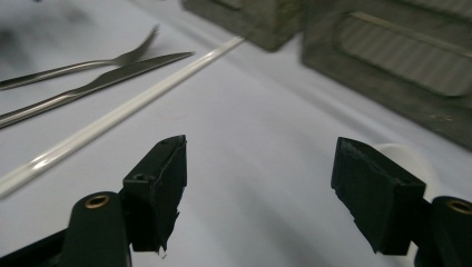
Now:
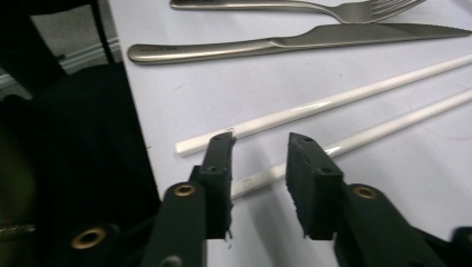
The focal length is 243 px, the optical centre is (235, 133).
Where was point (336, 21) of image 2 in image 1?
[115, 67]
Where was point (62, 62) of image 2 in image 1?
out of view
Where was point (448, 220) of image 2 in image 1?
hidden
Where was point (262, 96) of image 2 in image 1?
[62, 131]
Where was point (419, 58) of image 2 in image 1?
[163, 76]
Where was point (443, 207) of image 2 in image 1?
hidden
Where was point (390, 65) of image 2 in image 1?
[146, 85]
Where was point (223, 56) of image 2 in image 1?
[34, 113]
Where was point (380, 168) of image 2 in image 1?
[133, 151]
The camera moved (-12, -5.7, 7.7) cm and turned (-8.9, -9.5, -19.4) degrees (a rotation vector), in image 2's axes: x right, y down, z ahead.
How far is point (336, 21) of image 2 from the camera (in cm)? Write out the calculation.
Same point in image 1: (115, 67)
Lens distortion: small
Corrected for the turn = (115, 67) rotated by (8.9, 9.5, 19.4) degrees = (189, 0)
Disparity in x = 189 - 336 = -147 px
Pixels from centre = 189 - 235 = -46 px
Depth = (focal length * move right - pixels from centre * move ahead) / disparity = (243 * (-12) - (-46) * 7.7) / (-147) = (-2916 - (-354.2)) / (-147) = -2561.8 / (-147) = 17.4 cm
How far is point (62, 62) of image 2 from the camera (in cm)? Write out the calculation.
Same point in image 1: out of view, so can't triangulate
Depth: about 105.1 cm
